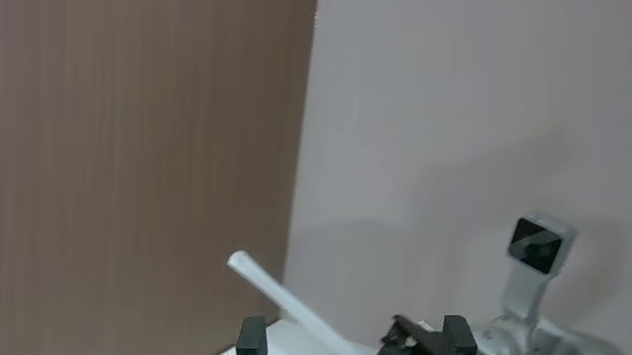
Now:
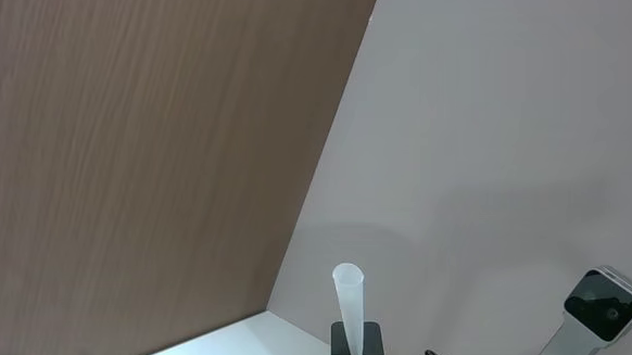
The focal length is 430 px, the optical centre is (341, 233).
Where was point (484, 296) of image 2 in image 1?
[470, 262]
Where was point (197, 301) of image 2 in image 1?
[211, 323]
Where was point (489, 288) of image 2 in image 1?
[472, 254]
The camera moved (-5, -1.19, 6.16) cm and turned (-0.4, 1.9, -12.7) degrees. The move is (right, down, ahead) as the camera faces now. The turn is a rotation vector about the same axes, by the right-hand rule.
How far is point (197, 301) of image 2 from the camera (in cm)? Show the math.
In image 1: (211, 323)
Lens distortion: small
Corrected for the turn = (211, 323) rotated by (0.4, -1.9, 12.7) degrees = (179, 288)
Shift in x = 179 - 197 = -18 px
Pixels from centre = 179 - 341 = -162 px
Depth = (focal length × move right - pixels from centre × move ahead) / shift = (430 × (-5) - (-162) × 6.16) / (-18) = (-2150 - (-997.92)) / (-18) = -1152.08 / (-18) = 64.0 cm
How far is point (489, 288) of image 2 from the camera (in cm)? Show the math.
In image 1: (472, 254)
Lens distortion: small
Corrected for the turn = (472, 254) rotated by (0.4, -1.9, 12.7) degrees = (449, 277)
Shift in x = 449 - 489 = -40 px
Pixels from centre = 449 - 341 = 108 px
Depth = (focal length × move right - pixels from centre × move ahead) / shift = (430 × (-5) - 108 × 6.16) / (-40) = (-2150 - 665.28) / (-40) = -2815.28 / (-40) = 70.4 cm
